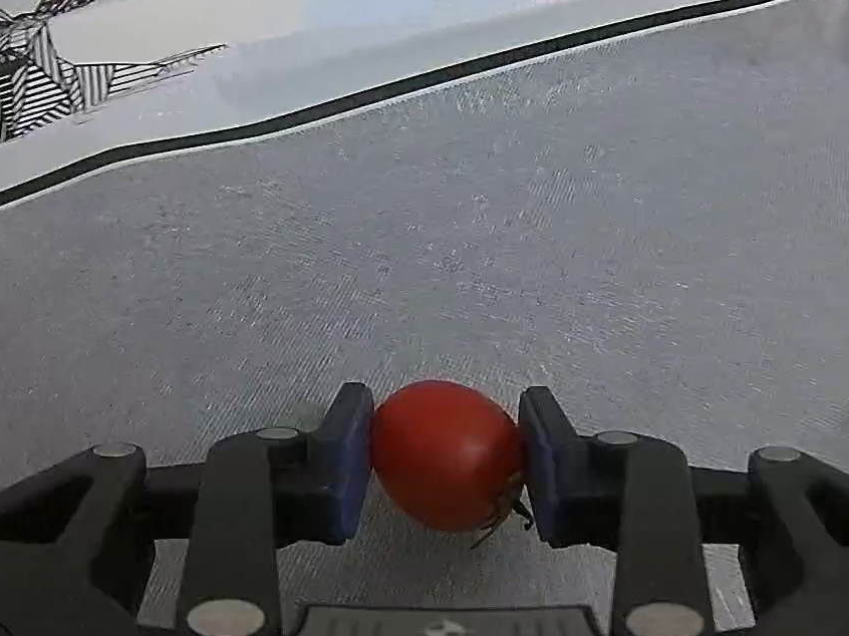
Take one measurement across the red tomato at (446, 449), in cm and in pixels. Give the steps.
Physical size ≈ 2.9 cm
Edges: (446, 381), (446, 531)
Size in pixels = 531 − 381 = 150 px
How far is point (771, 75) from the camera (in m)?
0.260
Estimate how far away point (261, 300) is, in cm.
19.9
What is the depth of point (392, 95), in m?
0.247
